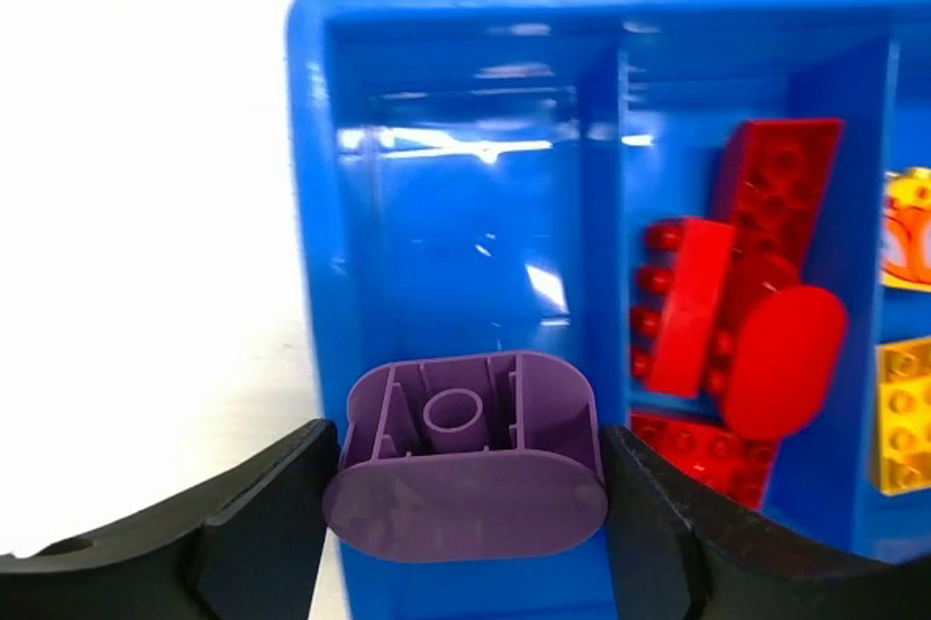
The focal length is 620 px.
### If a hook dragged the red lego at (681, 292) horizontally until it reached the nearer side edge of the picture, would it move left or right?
right

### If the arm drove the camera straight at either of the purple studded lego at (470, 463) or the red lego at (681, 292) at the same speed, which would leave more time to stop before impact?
the red lego

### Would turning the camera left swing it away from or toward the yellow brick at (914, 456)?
away from

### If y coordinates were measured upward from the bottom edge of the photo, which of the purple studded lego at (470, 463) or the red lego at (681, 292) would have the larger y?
the red lego

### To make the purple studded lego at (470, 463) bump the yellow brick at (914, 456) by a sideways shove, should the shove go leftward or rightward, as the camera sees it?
rightward

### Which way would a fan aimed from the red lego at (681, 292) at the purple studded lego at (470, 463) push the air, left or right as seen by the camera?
left

